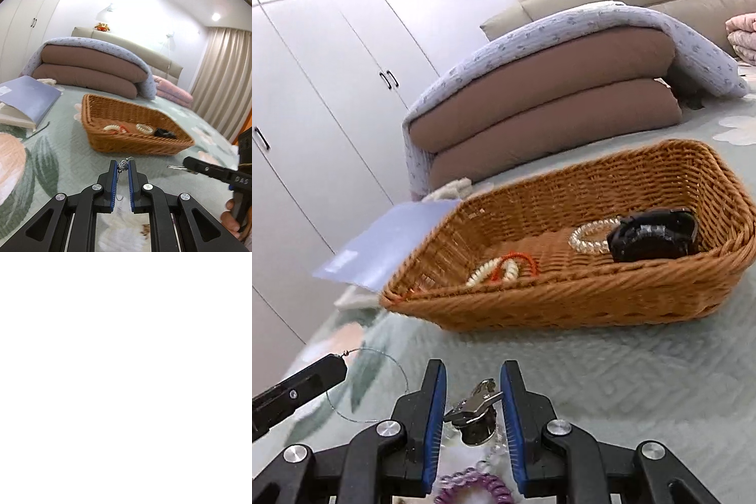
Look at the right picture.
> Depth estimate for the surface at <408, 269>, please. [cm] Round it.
About 28 cm.
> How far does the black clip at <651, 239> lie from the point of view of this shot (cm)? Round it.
About 17 cm.
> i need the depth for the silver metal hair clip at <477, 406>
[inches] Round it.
About 4 in.
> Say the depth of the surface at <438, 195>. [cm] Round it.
About 60 cm.
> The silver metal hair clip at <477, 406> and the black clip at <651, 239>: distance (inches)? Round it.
About 5 in.
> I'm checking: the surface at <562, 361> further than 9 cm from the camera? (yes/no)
Yes.
